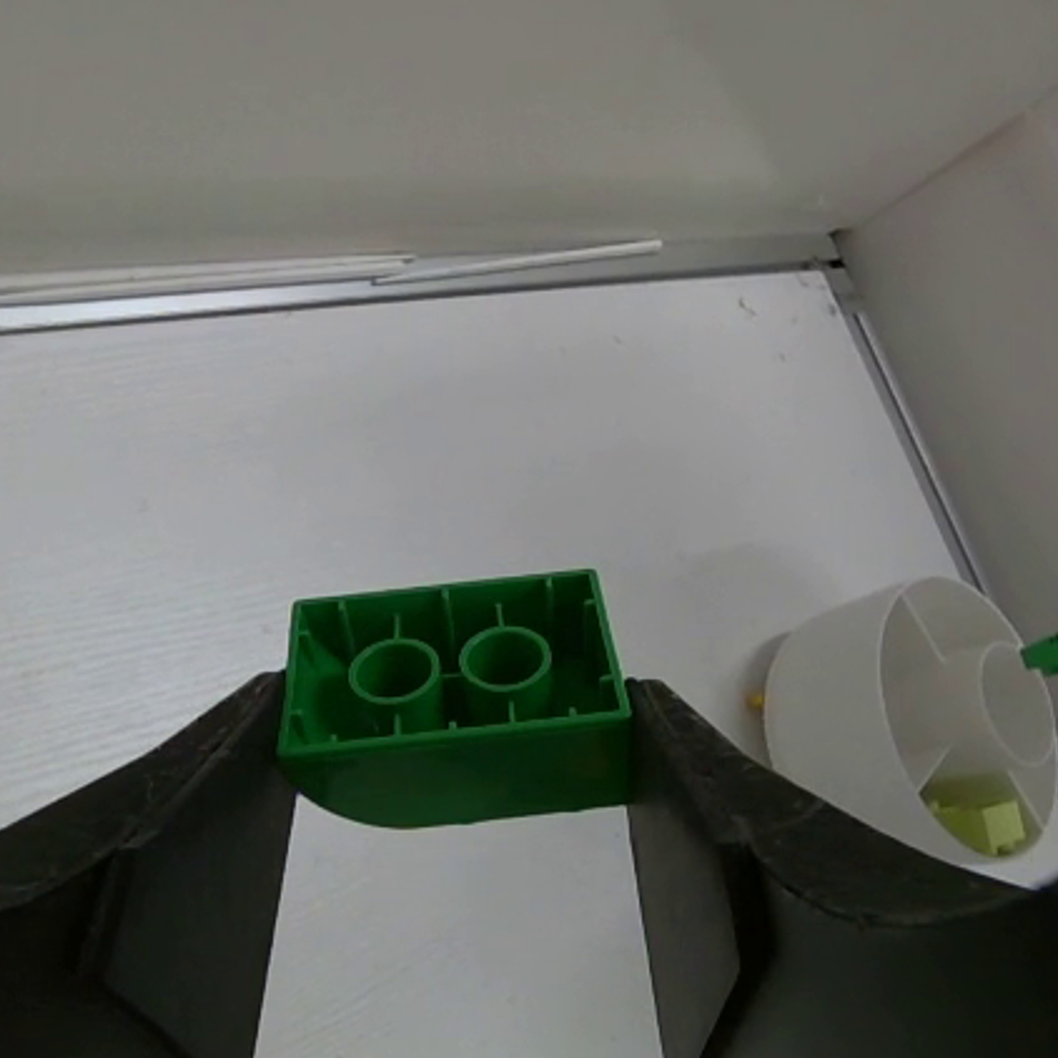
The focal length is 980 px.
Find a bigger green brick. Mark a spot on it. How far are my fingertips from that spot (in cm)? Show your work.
Where the fingertips would meet: pixel (457, 697), depth ~ 14.9 cm
Bigger green brick: pixel (457, 680), depth ~ 14.5 cm
Ahead = object depth - fingertip depth = 14.5 - 14.9 = -0.4 cm
Right of the fingertips ~ 0.0 cm
Down from the fingertips ~ -0.3 cm
Straight-line distance = sqrt(ahead**2 + right**2 + down**2) = sqrt((-0.4)**2 + 0.0**2 + (-0.3)**2) = 0.5 cm
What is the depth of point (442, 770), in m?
0.137
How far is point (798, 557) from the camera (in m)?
0.613
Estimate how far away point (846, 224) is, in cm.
77.8
